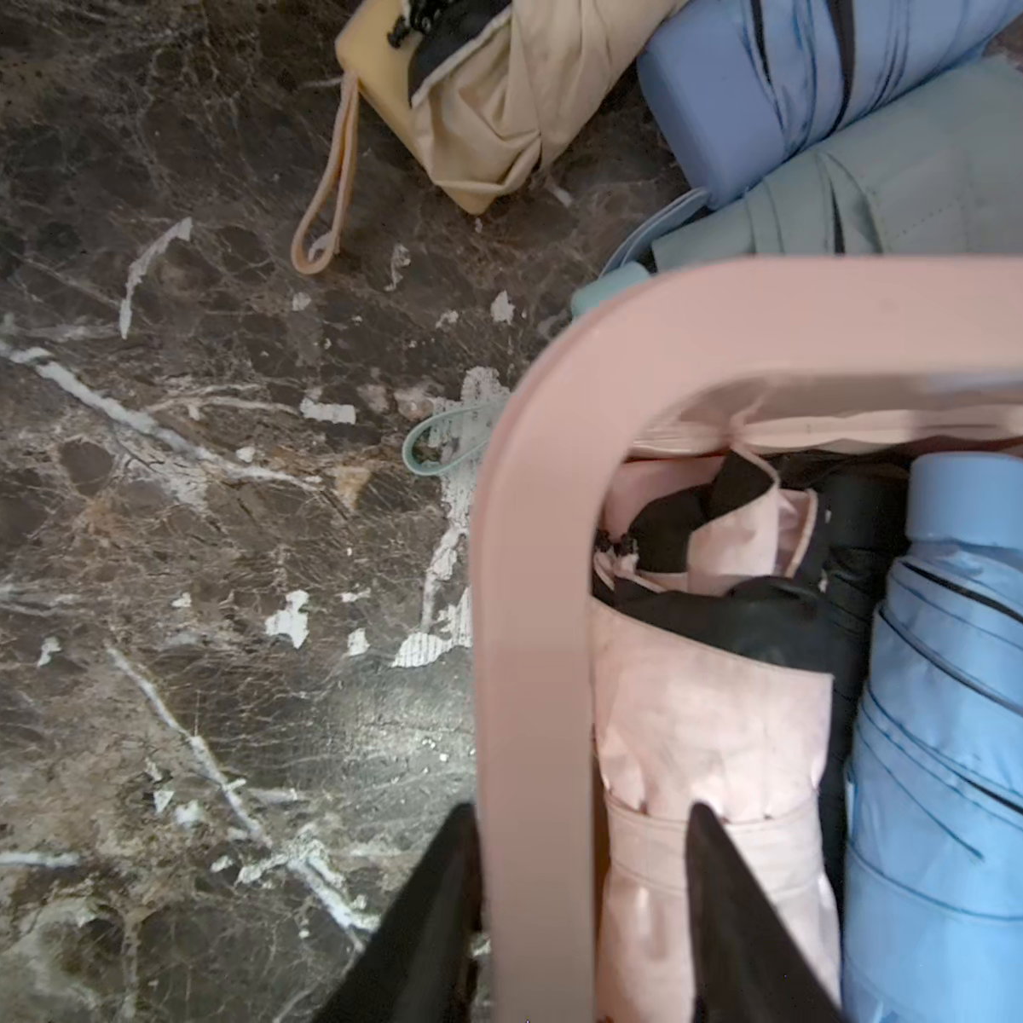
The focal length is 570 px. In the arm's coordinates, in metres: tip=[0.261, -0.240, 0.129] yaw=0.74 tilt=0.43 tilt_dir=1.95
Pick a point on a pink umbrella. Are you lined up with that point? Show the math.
Pink umbrella: pixel (703, 709)
Where the gripper would land: (581, 834)
Offset right in the image ~ 0.040 m
Offset up in the image ~ -0.002 m
Image right, in the arm's axes = (cos(yaw), sin(yaw)) = (cos(0.74), sin(0.74)) = (0.738, 0.674)
Image up, in the arm's axes = (-sin(yaw), cos(yaw)) = (-0.674, 0.738)
Move = offset right * image right + offset up * image up = 0.040 * (0.738, 0.674) + (-0.002) * (-0.674, 0.738) = (0.031, 0.025) m
Goal = tip + move = (0.261, -0.240) + (0.031, 0.025) = (0.292, -0.215) m
Length of the move = sqrt(0.031**2 + 0.025**2) = 0.040 m
Lined up (within 0.02 m)? 0.040 >= 0.02, so no
